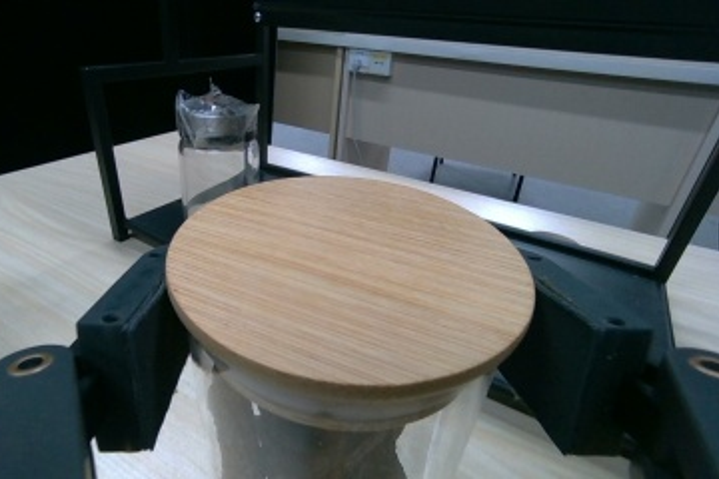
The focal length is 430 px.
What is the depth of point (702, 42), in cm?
26.7
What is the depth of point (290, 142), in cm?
273.6
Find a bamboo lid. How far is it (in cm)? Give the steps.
Pixel: (350, 280)
Edges: (169, 281), (534, 297)
Apparent span = √((534 − 169)² + (297 − 281)²) = 365 px
Real span ≈ 5.3 cm
Depth = focal length × real span / apparent span = 430 × 5.3 / 365 = 6.2 cm
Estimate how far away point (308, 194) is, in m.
0.087
